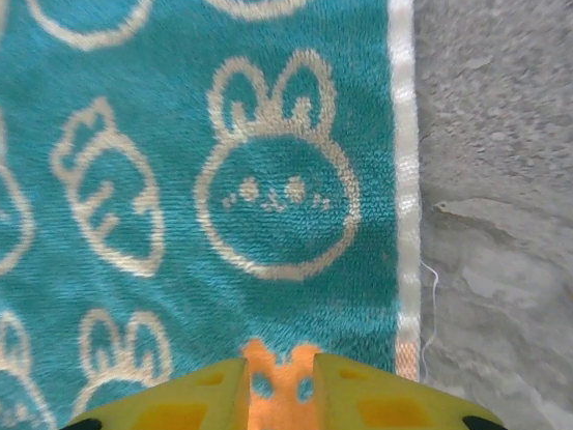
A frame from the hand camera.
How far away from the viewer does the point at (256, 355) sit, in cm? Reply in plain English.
The range from the camera to the point at (256, 355) is 12.5 centimeters.
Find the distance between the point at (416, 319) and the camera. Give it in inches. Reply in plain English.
The estimated depth of the point at (416, 319) from the camera is 4.5 inches.
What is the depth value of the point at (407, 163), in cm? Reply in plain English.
The camera sees the point at (407, 163) at a depth of 11.3 centimeters.
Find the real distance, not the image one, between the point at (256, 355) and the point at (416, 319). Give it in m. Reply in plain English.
The vector from the point at (256, 355) to the point at (416, 319) has a length of 0.049 meters.
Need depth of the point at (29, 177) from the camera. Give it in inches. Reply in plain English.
The estimated depth of the point at (29, 177) from the camera is 5.7 inches.
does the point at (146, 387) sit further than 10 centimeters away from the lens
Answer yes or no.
Yes
